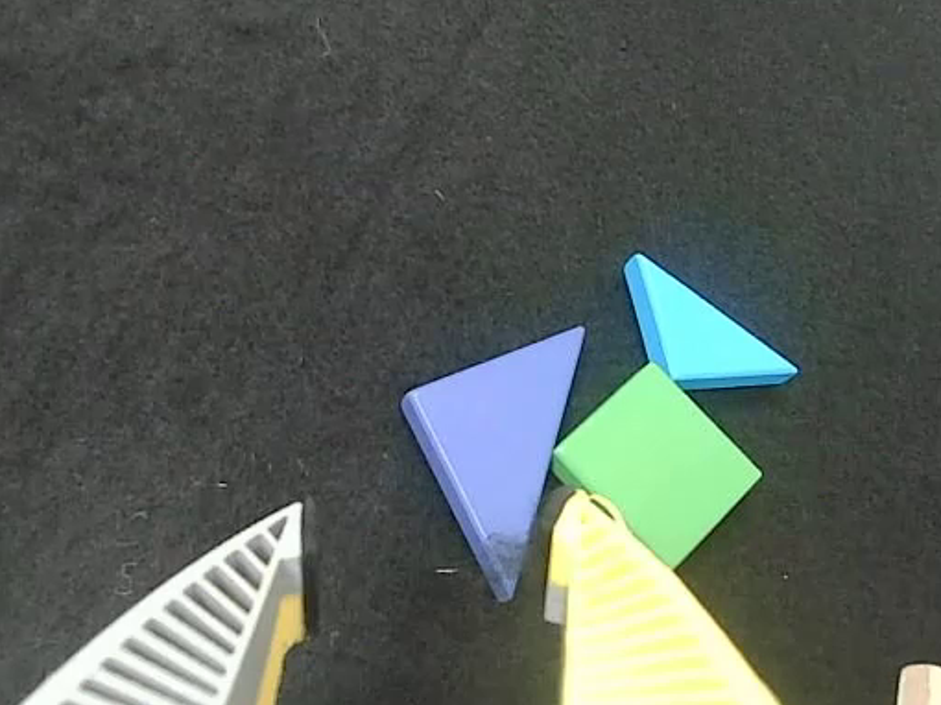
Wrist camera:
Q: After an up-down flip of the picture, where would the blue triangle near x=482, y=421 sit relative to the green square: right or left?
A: Left.
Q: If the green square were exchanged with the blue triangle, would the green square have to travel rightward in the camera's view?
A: No.
